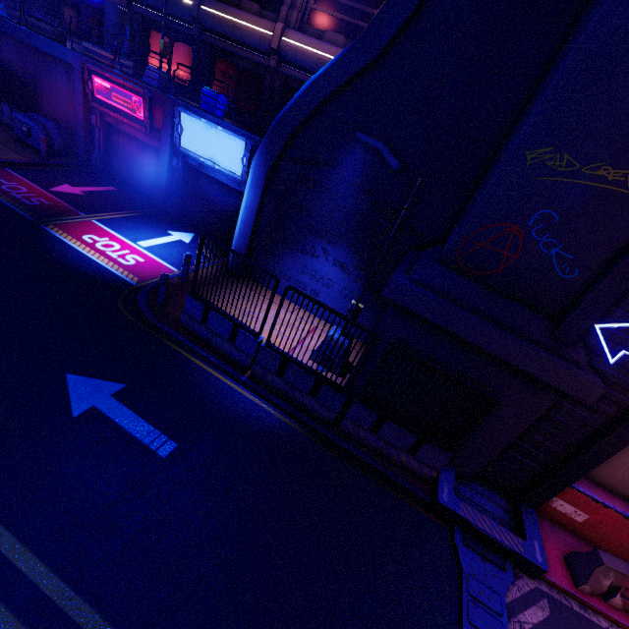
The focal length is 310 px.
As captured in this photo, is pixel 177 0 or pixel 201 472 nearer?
pixel 201 472

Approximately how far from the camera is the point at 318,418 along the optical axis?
7.98 meters

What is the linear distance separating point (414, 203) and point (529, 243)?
12.9ft

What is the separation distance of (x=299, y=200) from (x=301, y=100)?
2813mm

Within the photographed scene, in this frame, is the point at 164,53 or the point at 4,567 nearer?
the point at 4,567

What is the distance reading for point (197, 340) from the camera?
8734mm

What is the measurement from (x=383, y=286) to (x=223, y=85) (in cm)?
1653

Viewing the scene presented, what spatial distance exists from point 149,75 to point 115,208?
240 inches

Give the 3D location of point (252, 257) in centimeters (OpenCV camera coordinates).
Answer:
(-242, -223, 1222)

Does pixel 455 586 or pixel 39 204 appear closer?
pixel 455 586

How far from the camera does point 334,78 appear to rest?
340 inches

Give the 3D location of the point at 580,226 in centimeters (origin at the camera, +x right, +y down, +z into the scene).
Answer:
(477, -158, 565)

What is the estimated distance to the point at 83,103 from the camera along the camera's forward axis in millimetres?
14797

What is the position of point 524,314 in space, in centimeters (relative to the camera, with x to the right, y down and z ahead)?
(427, -1, 640)

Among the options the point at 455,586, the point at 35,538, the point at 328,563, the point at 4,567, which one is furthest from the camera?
the point at 455,586

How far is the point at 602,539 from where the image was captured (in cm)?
775

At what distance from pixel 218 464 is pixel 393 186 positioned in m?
8.60

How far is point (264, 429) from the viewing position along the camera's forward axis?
7402mm

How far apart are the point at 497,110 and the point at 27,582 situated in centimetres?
1255

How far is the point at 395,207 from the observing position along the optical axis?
31.3ft

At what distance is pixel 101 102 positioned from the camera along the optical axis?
14.2 meters

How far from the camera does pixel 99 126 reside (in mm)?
15414

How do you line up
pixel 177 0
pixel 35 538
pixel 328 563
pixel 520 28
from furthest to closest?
pixel 177 0 → pixel 520 28 → pixel 328 563 → pixel 35 538
